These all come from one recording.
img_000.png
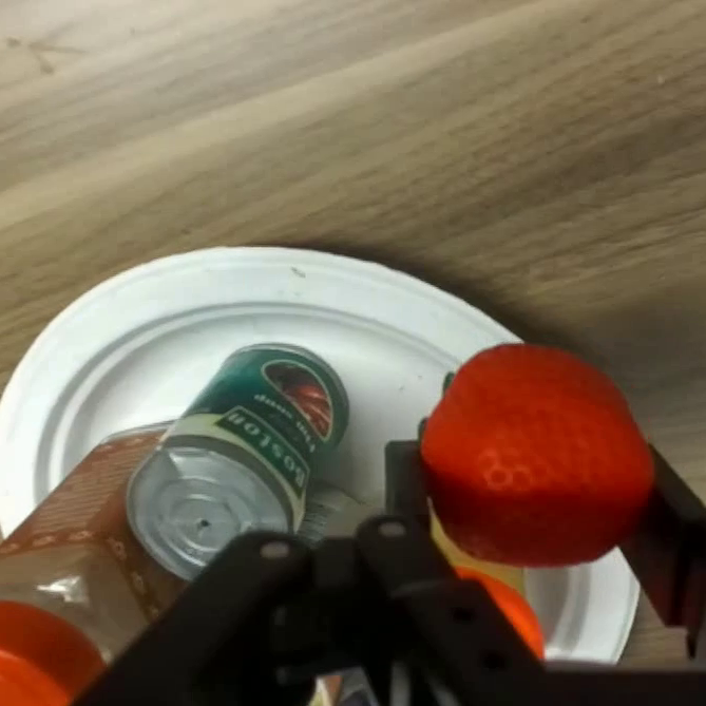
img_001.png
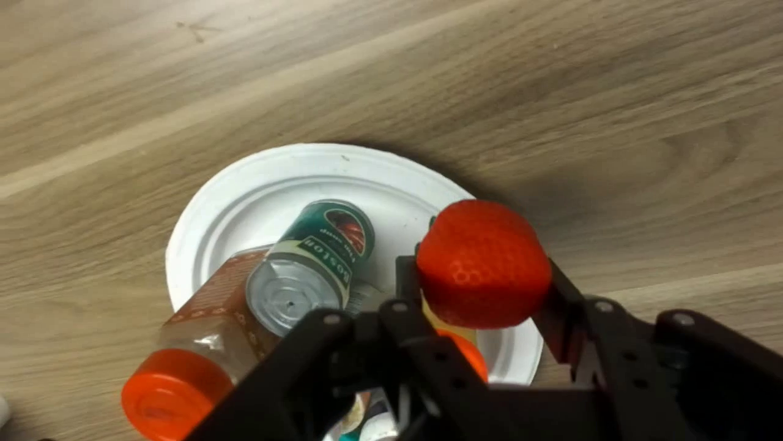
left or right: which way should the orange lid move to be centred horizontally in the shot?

Right.

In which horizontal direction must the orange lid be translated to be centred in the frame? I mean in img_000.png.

Right.

